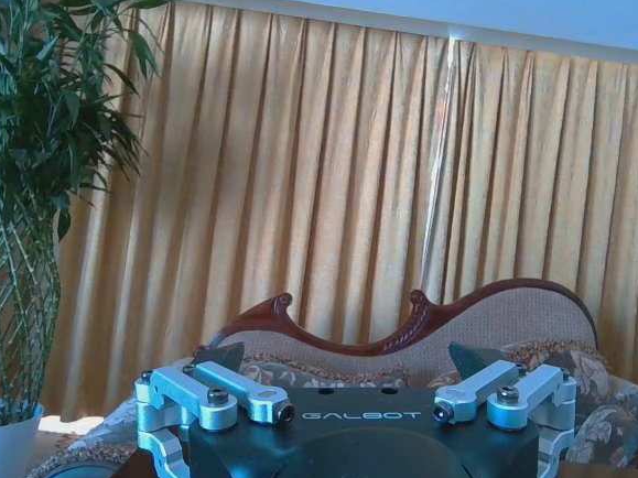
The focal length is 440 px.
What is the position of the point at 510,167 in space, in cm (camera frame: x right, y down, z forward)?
(108.5, -40.1, 244.0)

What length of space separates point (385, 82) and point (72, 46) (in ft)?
4.949

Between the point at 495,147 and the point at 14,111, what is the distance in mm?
2247

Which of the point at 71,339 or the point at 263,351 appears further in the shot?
the point at 71,339

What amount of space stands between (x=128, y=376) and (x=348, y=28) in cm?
220.9

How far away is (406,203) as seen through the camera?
236.5 cm

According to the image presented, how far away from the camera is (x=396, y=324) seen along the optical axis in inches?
90.95

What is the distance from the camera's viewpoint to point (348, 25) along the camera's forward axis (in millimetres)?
2411

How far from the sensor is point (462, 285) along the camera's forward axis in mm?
2401

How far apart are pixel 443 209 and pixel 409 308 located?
0.576 m

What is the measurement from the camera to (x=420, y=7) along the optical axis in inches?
80.44

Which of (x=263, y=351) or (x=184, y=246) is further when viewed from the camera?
(x=184, y=246)

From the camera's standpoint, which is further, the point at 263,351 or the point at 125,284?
the point at 125,284

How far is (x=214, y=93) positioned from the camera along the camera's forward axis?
2372mm

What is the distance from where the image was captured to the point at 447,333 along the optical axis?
5.897 feet

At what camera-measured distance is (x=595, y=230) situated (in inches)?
95.66

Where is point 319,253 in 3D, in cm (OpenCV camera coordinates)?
(0.1, 8.2, 235.0)

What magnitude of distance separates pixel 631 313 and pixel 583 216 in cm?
60.9

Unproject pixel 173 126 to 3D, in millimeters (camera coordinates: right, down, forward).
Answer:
(-781, -606, 2356)

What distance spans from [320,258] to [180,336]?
0.862m

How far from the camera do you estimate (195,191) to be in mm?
2351
